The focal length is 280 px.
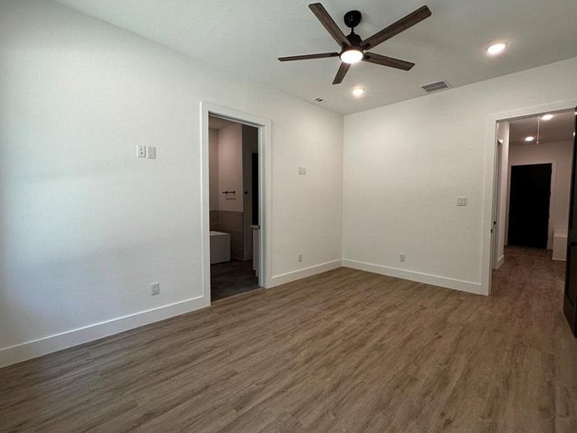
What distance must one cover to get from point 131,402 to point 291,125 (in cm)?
357

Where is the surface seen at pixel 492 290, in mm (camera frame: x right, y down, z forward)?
(2801, 1017, 3715)

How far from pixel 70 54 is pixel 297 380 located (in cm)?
307

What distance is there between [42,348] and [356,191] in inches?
171

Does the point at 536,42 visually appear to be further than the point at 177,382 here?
Yes

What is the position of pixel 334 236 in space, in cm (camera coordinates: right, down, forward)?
(83, 36, 494)

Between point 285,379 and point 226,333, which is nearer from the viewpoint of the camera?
point 285,379

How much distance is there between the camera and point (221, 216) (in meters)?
6.36

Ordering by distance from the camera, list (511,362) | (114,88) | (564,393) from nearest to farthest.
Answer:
(564,393), (511,362), (114,88)

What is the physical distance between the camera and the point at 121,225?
2.59m

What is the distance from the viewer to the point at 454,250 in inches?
149

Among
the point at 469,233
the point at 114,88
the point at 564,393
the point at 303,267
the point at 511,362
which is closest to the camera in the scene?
the point at 564,393

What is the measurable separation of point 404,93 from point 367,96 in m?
0.51

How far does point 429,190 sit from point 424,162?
1.39 feet

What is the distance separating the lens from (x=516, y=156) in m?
7.15

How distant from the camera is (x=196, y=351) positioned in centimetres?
230

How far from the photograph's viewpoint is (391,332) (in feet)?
8.52

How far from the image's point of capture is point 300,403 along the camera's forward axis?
1712 mm

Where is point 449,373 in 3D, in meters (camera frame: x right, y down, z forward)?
(1.17, 1.13, 1.98)

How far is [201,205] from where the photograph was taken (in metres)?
3.11

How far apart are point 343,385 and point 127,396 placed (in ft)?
4.60

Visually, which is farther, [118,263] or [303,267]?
[303,267]

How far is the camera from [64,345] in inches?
92.1
